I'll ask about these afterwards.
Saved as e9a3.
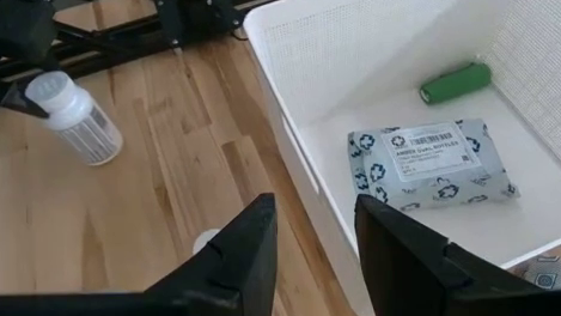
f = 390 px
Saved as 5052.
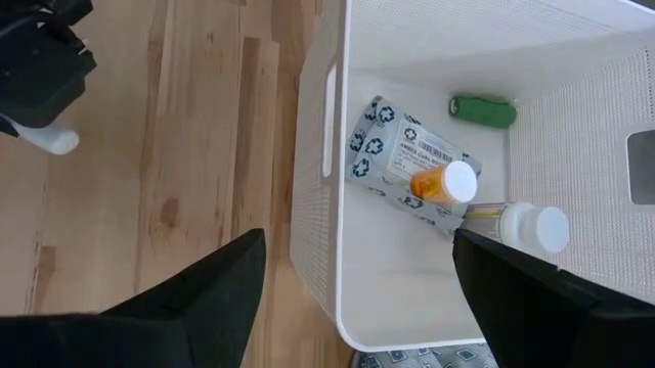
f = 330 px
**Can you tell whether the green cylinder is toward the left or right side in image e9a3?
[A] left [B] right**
B

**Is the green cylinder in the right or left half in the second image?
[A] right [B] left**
A

